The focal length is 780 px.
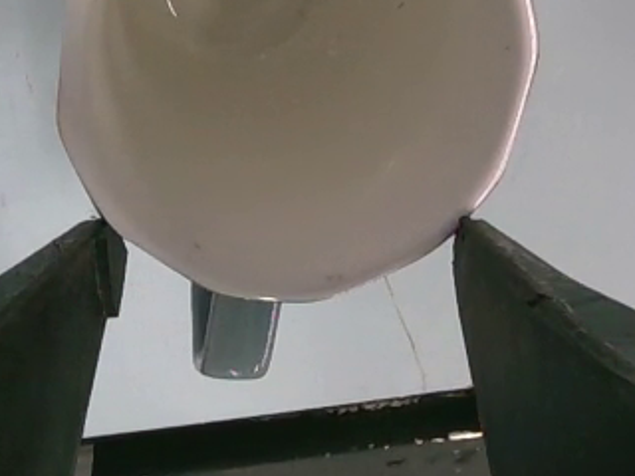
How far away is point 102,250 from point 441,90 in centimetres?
7.6

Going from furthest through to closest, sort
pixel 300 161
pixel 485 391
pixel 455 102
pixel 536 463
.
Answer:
1. pixel 300 161
2. pixel 455 102
3. pixel 485 391
4. pixel 536 463

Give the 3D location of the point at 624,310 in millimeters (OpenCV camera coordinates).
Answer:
(39, 9, 101)

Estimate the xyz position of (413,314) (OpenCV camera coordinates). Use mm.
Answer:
(36, 28, 302)

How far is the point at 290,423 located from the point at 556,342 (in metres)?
0.234

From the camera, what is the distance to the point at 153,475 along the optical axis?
31.4 centimetres

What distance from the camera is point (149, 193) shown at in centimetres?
14.2

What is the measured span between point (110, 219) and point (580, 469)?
8.2cm

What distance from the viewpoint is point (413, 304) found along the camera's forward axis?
0.300 m

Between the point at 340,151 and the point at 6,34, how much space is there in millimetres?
115

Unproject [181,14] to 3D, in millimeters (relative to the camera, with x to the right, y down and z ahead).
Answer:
(-40, -66, 222)

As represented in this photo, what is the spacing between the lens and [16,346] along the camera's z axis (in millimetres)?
102

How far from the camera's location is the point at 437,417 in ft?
1.084

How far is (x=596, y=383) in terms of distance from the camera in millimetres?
85

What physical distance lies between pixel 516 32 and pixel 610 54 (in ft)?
0.481

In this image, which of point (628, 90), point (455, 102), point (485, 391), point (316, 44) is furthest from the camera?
point (628, 90)

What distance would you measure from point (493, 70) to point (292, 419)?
205 millimetres

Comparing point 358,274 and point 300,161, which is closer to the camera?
point 358,274

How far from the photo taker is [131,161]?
14.1cm

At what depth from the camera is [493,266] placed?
12.4cm

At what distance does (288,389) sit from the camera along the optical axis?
1.008 feet

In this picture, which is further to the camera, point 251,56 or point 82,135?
point 251,56

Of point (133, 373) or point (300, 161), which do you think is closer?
point (300, 161)
